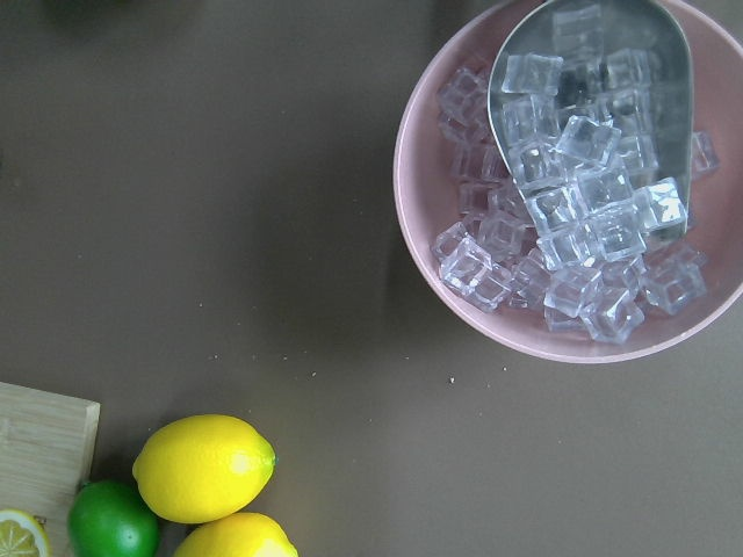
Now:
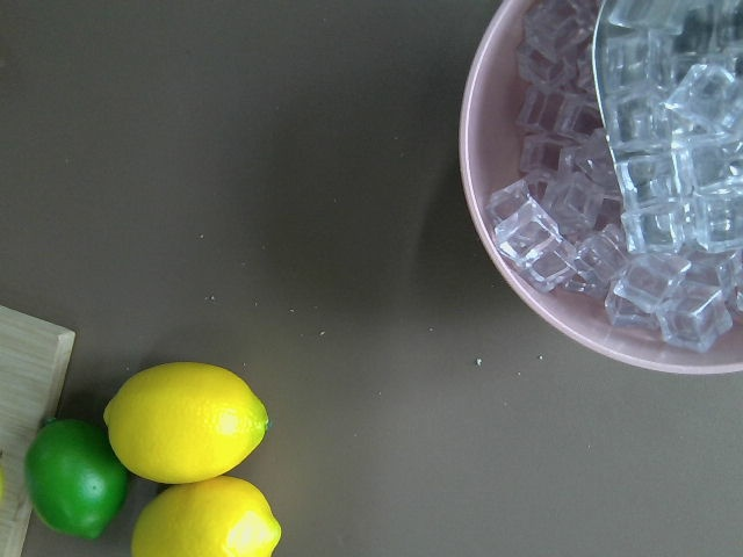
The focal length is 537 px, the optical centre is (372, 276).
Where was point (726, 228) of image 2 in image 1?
[619, 240]
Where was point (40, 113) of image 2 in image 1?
[52, 219]
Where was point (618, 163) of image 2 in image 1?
[527, 199]
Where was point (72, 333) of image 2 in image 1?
[97, 404]
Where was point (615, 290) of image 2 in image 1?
[545, 302]
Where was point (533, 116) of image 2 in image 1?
[462, 168]
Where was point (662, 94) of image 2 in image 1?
[552, 142]
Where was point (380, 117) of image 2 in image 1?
[339, 184]
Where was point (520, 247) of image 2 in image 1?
[461, 277]
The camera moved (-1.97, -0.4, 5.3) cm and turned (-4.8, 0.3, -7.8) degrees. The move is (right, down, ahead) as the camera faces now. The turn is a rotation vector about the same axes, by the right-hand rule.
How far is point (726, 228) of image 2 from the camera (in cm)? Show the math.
Same point in image 1: (619, 240)
Lens distortion: small
Corrected for the turn = (619, 240) rotated by (4.8, -0.3, 7.8) degrees = (623, 229)
Parallax in x = 623 - 726 = -103 px
Pixels from centre = 623 - 372 = 251 px
Depth = (focal length * move right - pixels from centre * move ahead) / parallax = (537 * (-1.97) - 251 * 5.3) / (-103) = (-1057.89 - 1330.3) / (-103) = -2388.19 / (-103) = 23.2 cm
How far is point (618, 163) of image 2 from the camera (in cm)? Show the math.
Same point in image 1: (527, 199)
Lens distortion: small
Corrected for the turn = (527, 199) rotated by (4.8, -0.3, 7.8) degrees = (538, 175)
Parallax in x = 538 - 618 = -80 px
Pixels from centre = 538 - 372 = 166 px
Depth = (focal length * move right - pixels from centre * move ahead) / parallax = (537 * (-1.97) - 166 * 5.3) / (-80) = (-1057.89 - 879.8) / (-80) = -1937.69 / (-80) = 24.2 cm
